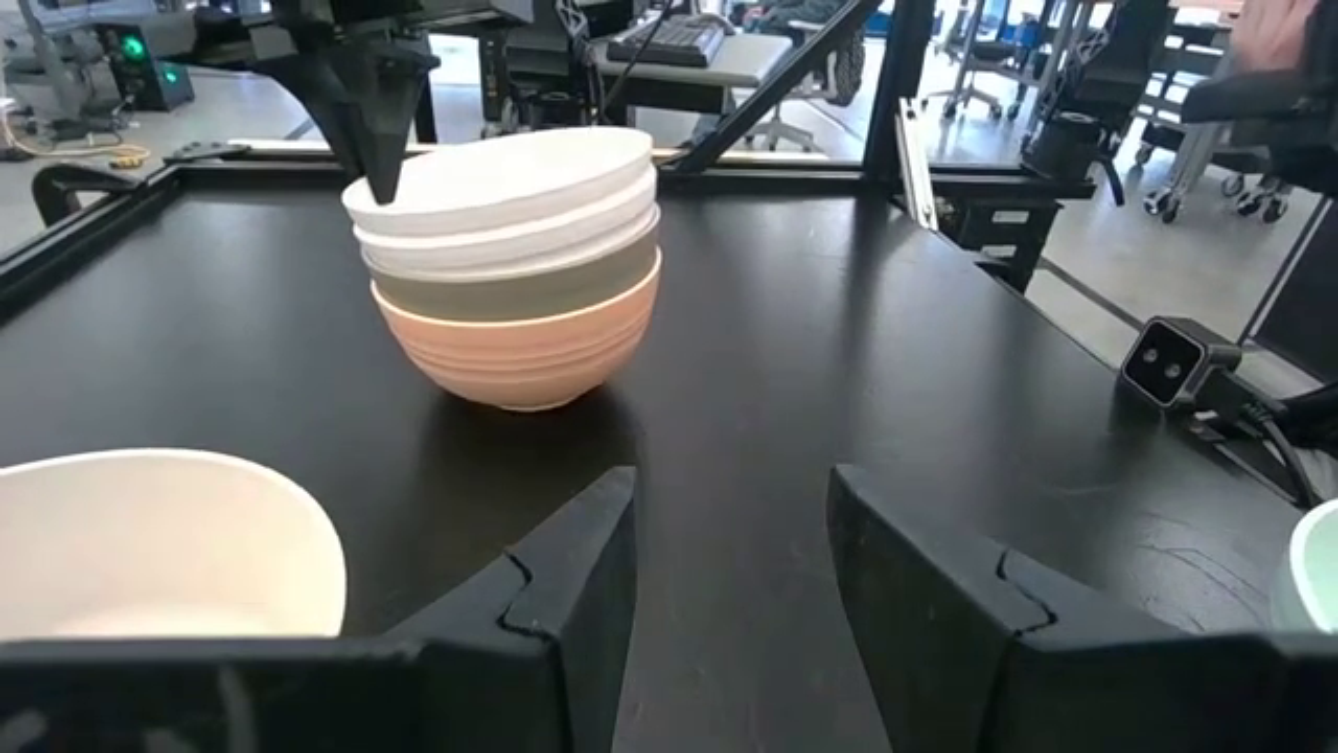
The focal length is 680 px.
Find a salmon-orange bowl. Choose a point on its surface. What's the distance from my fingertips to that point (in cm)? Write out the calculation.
Where the fingertips would meet: at (736, 501), depth: about 11.0 cm
Salmon-orange bowl: at (523, 364), depth: about 32.0 cm
Ahead = object depth - fingertip depth = 32.0 - 11.0 = 21.0 cm
Right of the fingertips: about -8.1 cm
Down from the fingertips: about -2.8 cm
Straight-line distance = sqrt(ahead^2 + right^2 + down^2) = sqrt(21.0^2 + (-8.1)^2 + (-2.8)^2) = 22.7 cm
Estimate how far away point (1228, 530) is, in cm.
33.3
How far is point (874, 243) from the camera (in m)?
0.65
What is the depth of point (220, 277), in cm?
50.8
